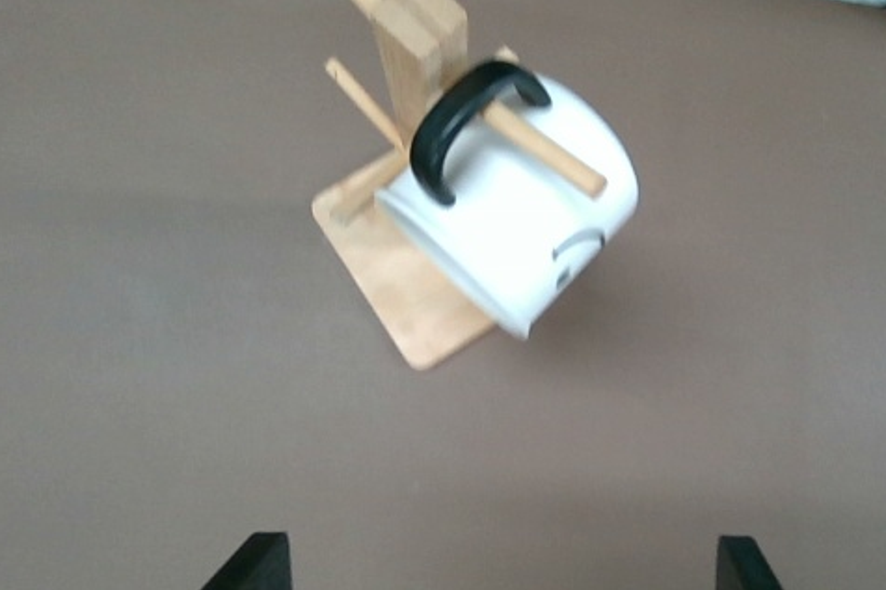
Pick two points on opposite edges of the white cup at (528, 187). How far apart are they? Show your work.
Physical size ≈ 9.4 cm
Edges: (445, 271), (599, 117)
Size in pixels = √((599 - 445)² + (271 - 117)²) = 218 px
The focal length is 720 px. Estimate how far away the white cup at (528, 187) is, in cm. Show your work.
Depth = focal length · physical size / size in pixels = 720 · 9.4 / 218 = 31.0 cm
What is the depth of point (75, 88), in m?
0.576
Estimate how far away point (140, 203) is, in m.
0.569
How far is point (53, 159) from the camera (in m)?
0.567
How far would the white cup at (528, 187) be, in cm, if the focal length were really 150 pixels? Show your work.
Depth = focal length · physical size / size in pixels = 150 · 9.4 / 218 = 6.5 cm
